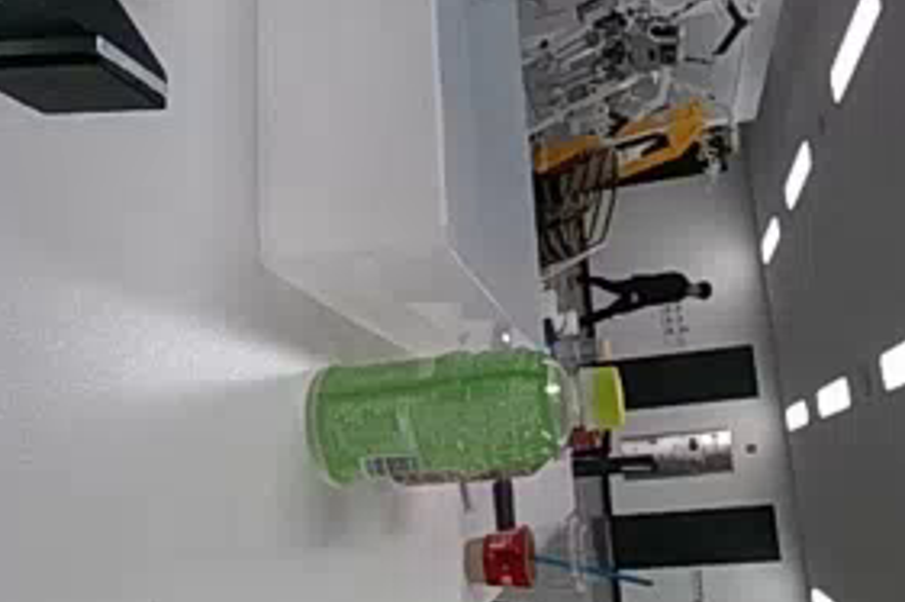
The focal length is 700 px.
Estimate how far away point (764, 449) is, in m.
7.134
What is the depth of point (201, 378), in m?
0.305
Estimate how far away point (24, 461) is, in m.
0.222
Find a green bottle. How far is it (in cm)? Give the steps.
Location: (433, 413)
Opposite edges: (460, 352), (470, 477)
Size in the image = √((470 − 460)² + (477 − 352)²) = 125 px
Actual size ≈ 6.7 cm
Depth = focal length × actual size ÷ size in the image = 700 × 6.7 ÷ 125 = 37.5 cm
